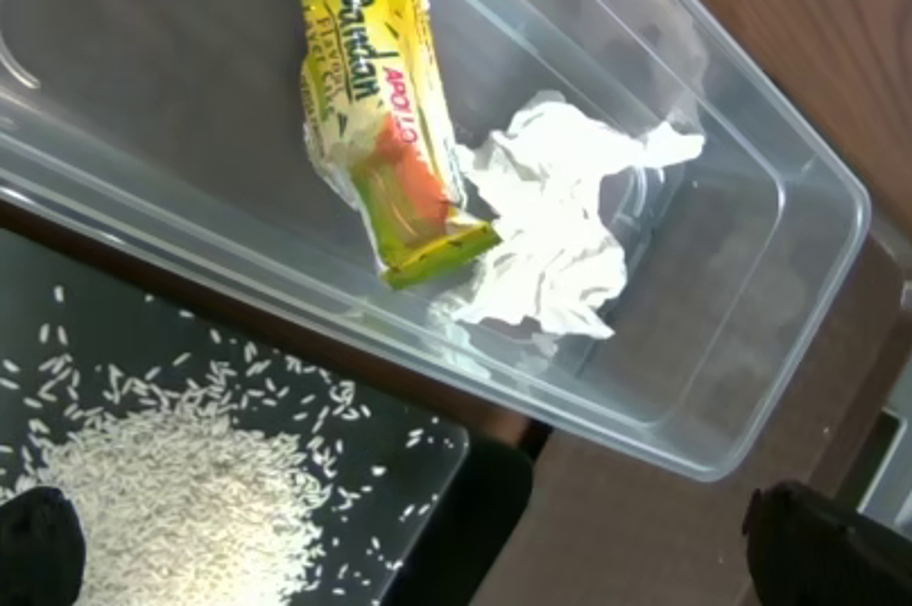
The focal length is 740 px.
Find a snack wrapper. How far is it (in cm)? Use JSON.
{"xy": [381, 127], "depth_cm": 26.7}
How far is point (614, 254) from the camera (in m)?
0.32
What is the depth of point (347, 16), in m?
0.25
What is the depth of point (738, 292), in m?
0.32
